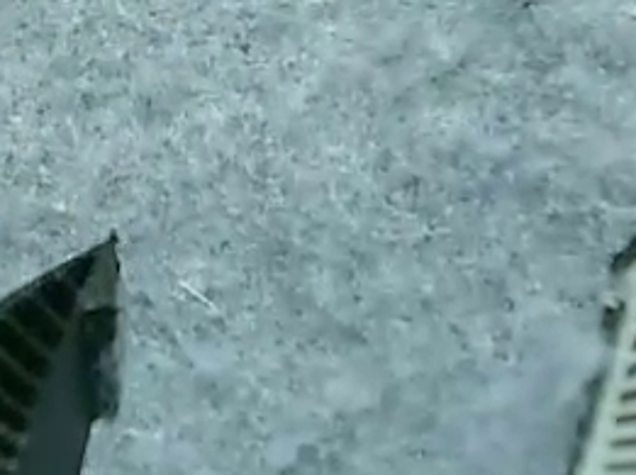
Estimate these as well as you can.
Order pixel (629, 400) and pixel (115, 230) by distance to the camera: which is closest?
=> pixel (629, 400)
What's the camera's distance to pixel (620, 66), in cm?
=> 16
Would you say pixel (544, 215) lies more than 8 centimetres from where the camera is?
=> yes
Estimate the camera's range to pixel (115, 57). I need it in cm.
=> 17
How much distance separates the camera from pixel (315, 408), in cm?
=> 16
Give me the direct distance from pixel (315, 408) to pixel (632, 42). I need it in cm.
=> 7
